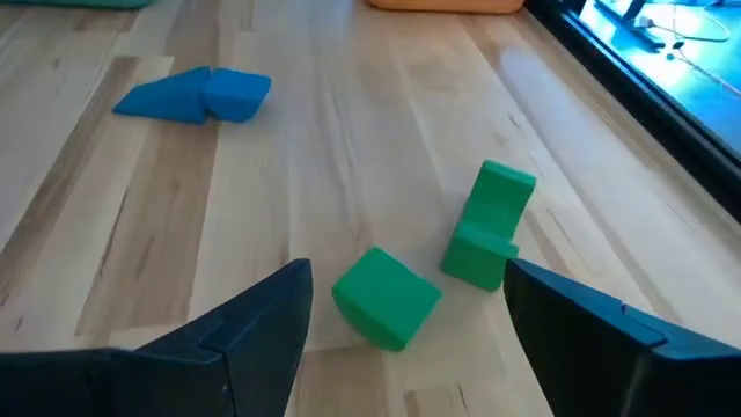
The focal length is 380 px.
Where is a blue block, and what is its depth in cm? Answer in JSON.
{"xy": [235, 90], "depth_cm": 24.0}
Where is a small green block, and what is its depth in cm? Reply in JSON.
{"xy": [505, 185], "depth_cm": 19.8}
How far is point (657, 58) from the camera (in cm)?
236.0
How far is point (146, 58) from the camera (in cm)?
29.2
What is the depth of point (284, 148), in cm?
23.9
